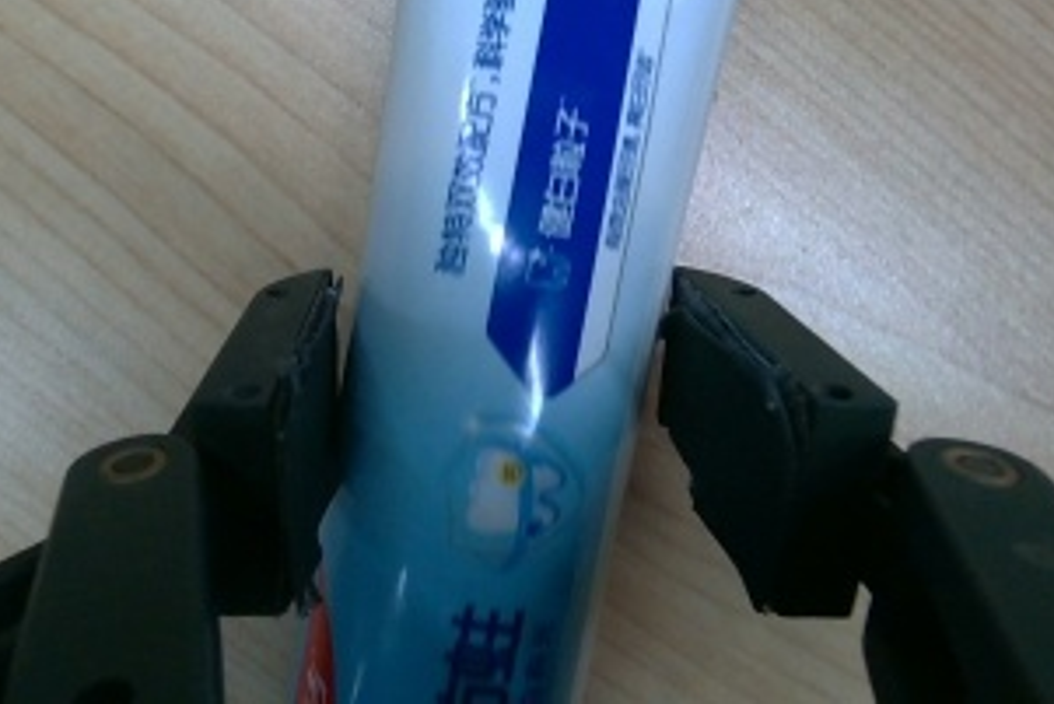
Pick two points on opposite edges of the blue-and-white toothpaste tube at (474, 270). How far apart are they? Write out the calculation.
Real size ≈ 3.2 cm
Opposite edges: (369, 254), (663, 300)
Apparent size = √((663 − 369)² + (300 − 254)²) = 298 px
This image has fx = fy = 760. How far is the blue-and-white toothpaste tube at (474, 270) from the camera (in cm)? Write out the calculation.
Distance = focal length × real size / apparent size = 760 × 3.2 / 298 = 8.2 cm
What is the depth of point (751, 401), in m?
0.073
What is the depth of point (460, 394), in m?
0.078
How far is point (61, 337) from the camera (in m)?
0.124
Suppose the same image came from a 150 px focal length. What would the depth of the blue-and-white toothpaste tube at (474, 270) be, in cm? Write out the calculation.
Distance = focal length × real size / apparent size = 150 × 3.2 / 298 = 1.6 cm
